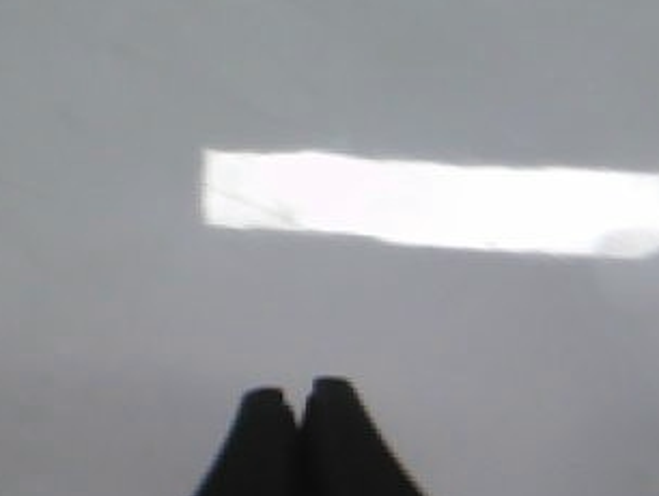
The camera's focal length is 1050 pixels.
So how far away from us is point <214, 311> in this picture?
Answer:
Roughly 29.7 cm
Does point <440, 128> appear closer to the camera than point <283, 466> in this picture?
Answer:
No
What's the camera's distance to point <545, 281>?
Answer:
Roughly 29.8 cm
Point <550, 262> and point <343, 481>: which one is nearer to the camera?
Answer:
Point <343, 481>
